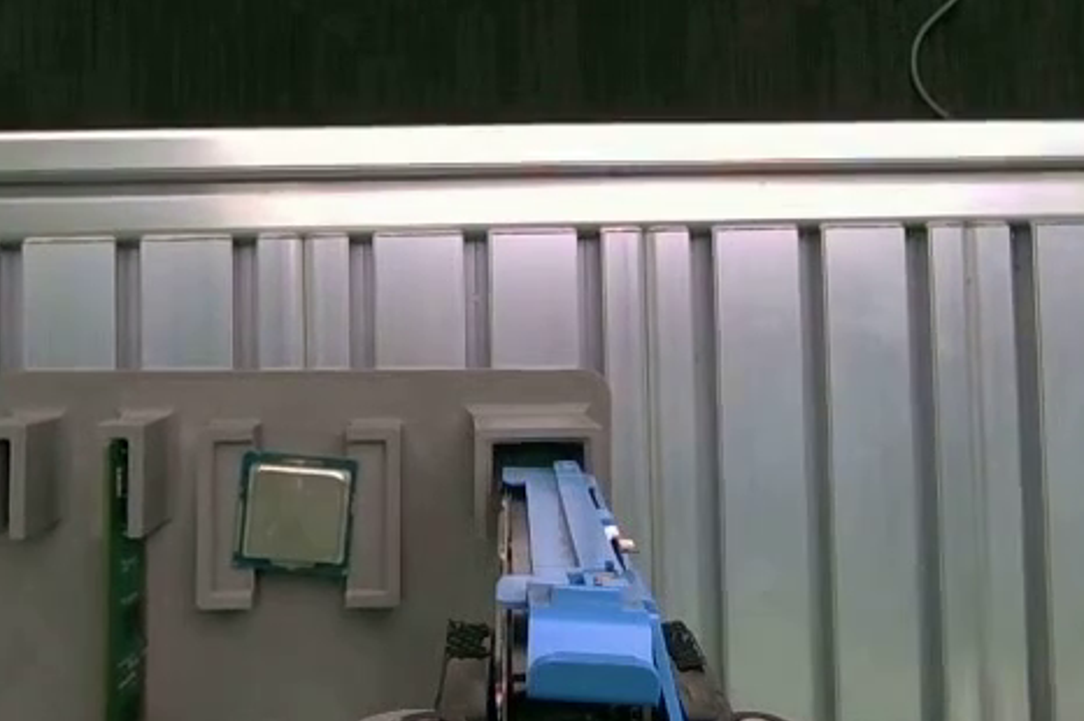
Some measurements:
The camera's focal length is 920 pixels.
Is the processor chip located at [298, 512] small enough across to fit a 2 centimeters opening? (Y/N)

N

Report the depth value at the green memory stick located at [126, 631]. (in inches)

11.3 inches

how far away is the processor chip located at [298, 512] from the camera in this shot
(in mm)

293 millimeters

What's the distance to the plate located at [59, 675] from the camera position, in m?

0.298 meters

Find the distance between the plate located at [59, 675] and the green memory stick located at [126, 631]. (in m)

0.035 meters

